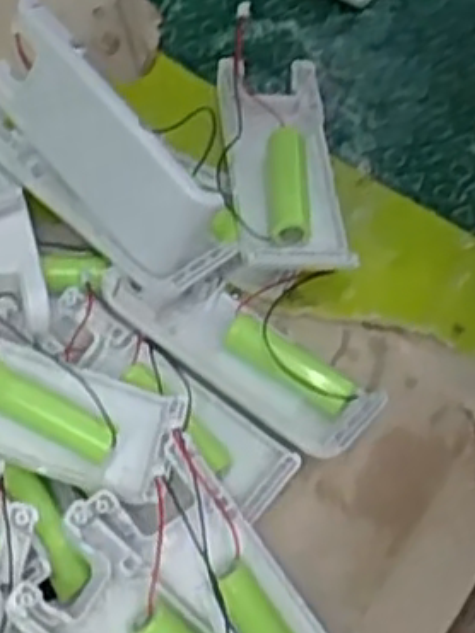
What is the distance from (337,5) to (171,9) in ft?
0.228

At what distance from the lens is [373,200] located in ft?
1.403

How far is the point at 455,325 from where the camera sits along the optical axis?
401mm

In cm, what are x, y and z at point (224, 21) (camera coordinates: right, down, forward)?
(-0.7, -12.3, 46.4)

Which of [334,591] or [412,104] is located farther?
[412,104]

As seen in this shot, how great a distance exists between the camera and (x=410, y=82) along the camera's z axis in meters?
0.454

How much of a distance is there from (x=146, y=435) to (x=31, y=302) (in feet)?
0.213

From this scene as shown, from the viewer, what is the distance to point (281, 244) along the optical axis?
0.384 meters

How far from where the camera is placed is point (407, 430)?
0.381m

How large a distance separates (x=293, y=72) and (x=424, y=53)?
58 mm

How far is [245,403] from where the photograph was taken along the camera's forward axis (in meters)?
0.372

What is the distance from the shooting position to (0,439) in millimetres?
319

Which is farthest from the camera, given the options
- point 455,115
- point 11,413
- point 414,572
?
point 455,115

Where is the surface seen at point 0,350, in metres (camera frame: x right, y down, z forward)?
(-0.077, 0.011, 0.335)

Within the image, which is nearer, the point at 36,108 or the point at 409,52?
the point at 36,108

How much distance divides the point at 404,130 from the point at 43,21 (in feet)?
0.503

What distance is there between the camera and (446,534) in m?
0.363

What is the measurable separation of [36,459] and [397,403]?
13.8 cm

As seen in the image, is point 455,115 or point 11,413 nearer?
point 11,413

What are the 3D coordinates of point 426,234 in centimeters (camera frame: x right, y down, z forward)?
(7.1, -3.0, 41.9)

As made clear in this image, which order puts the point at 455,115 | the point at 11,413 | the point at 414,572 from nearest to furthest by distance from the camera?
the point at 11,413 → the point at 414,572 → the point at 455,115

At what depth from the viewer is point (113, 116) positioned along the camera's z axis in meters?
0.368

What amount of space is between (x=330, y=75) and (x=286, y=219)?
7.7 cm
